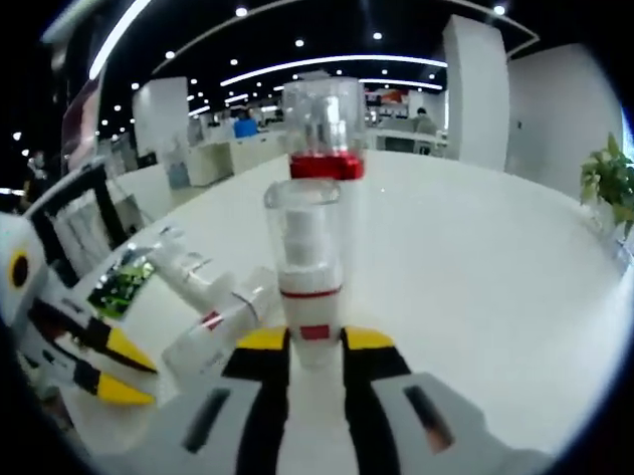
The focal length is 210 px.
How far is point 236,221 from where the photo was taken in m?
0.333

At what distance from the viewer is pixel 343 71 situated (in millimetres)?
3888

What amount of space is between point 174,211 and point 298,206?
18.44 inches

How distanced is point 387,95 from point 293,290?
17.724 feet

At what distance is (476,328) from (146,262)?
0.413m

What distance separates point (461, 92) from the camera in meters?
1.477

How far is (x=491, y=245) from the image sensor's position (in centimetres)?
23.1

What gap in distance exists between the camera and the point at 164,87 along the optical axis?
236.7 cm

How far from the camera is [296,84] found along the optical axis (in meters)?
0.077

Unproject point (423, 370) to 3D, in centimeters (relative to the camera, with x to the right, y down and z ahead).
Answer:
(7.7, 9.7, 11.6)

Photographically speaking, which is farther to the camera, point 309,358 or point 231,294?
point 231,294

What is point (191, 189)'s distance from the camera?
3013mm

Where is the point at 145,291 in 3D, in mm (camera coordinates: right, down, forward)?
(-213, 68, 191)

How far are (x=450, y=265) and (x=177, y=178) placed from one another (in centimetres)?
420.0

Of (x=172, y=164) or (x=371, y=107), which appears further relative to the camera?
(x=371, y=107)

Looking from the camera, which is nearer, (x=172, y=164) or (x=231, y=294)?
(x=231, y=294)

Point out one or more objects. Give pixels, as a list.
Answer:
- clear cap (304, 266)
- red band (327, 167)

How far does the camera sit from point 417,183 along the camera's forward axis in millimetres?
468
